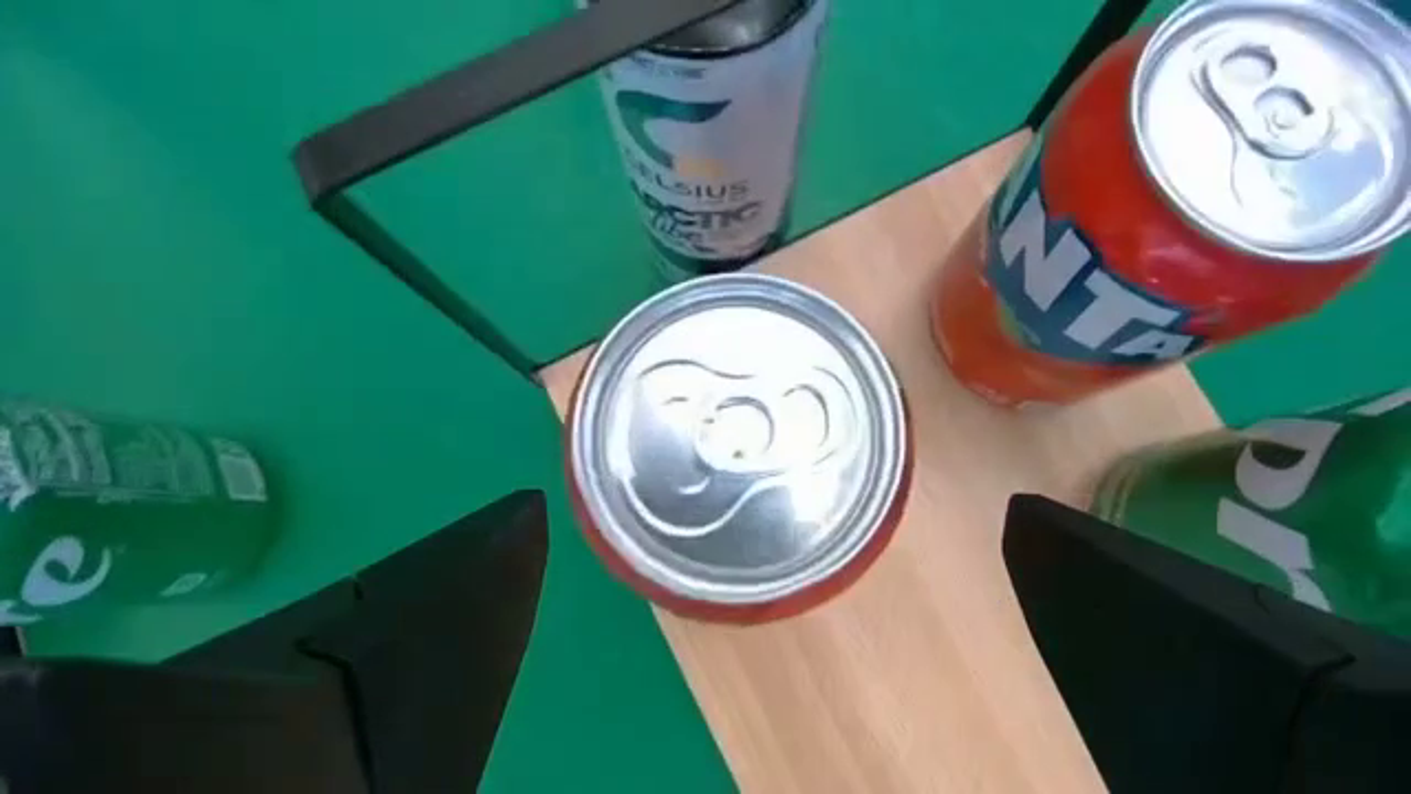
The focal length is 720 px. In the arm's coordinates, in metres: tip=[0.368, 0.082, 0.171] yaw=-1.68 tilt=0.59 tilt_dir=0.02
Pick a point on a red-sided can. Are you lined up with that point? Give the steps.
Red-sided can: pixel (739, 448)
Where the gripper would land: (784, 523)
Error right in the image ≈ -0.007 m
Error up in the image ≈ 0.011 m
Image right, in the arm's axes = (cos(yaw), sin(yaw)) = (cos(-1.68), sin(-1.68)) = (-0.109, -0.994)
Image up, in the arm's axes = (-sin(yaw), cos(yaw)) = (0.994, -0.109)
Move = error right × image right + error up × image up = -0.007 × (-0.109, -0.994) + 0.011 × (0.994, -0.109) = (0.012, 0.006) m
Goal = tip + move = (0.368, 0.082) + (0.012, 0.006) = (0.380, 0.088) m
Distance to move = √(0.012² + 0.006²) = 0.013 m
Lined up (within 0.02 m)? 0.013 < 0.02, so yes
